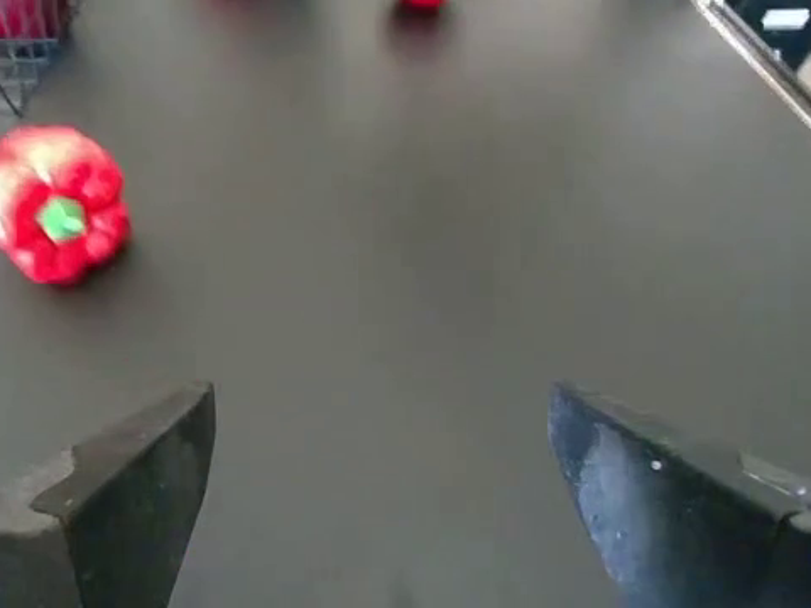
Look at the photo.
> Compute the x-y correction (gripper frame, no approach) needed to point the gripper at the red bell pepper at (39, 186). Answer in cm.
left: 14.0, up: 2.5
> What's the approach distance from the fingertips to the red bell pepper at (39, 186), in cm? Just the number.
14.5
